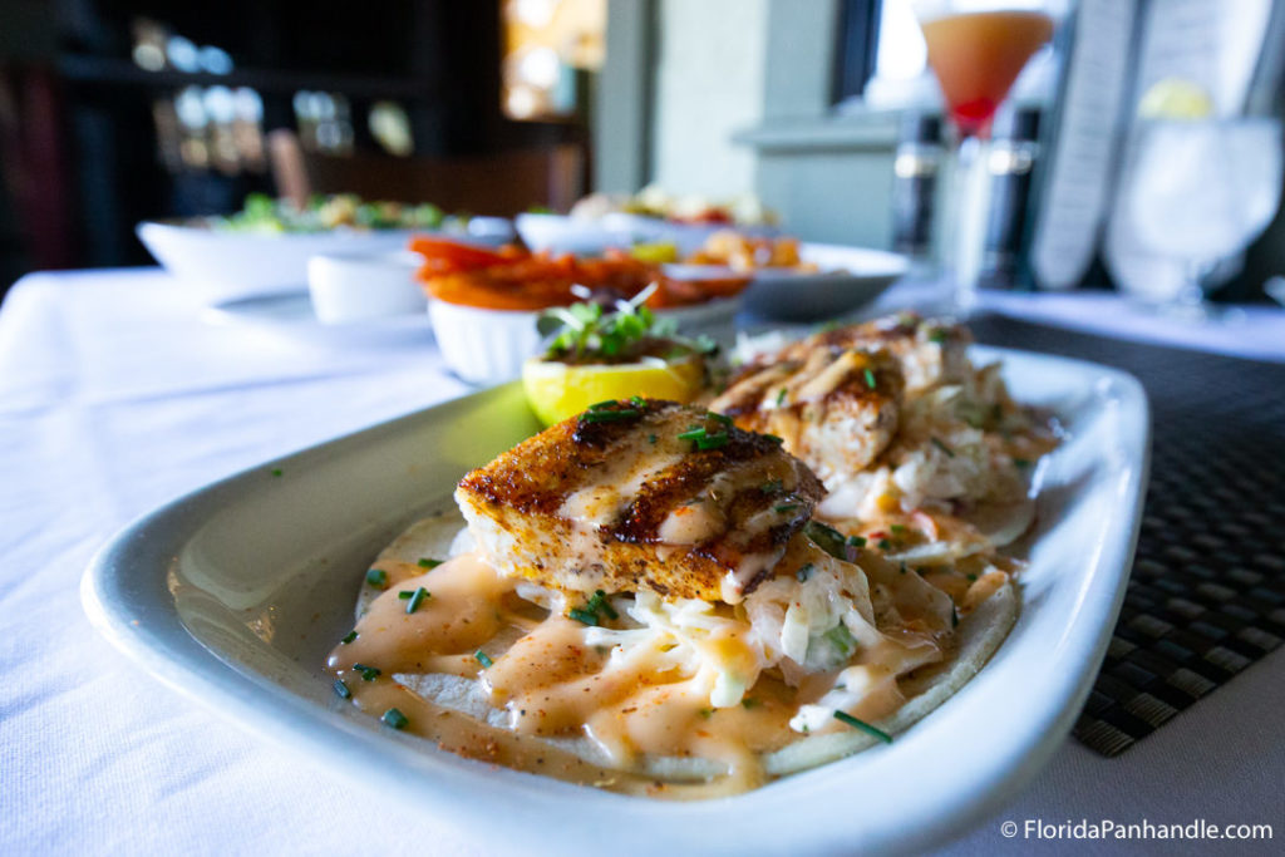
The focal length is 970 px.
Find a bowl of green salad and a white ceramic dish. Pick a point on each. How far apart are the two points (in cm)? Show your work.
Bowl of green salad: pixel (296, 240), depth: about 54.5 cm
White ceramic dish: pixel (260, 255), depth: about 54.4 cm
Difference across the image: about 2.1 cm
Depth difference = 54.5 - 54.4 = 0.1 cm
Distance = sqrt(difference across the image^2 + depth difference^2) = sqrt(2.1^2 + 0.1^2) = 2.1 cm
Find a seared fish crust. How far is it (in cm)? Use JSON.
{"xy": [640, 502], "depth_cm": 21.8}
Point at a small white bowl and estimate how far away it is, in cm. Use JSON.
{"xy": [521, 338], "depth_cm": 38.9}
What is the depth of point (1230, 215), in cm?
60.5
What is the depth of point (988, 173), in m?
0.678
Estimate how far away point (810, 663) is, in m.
0.206
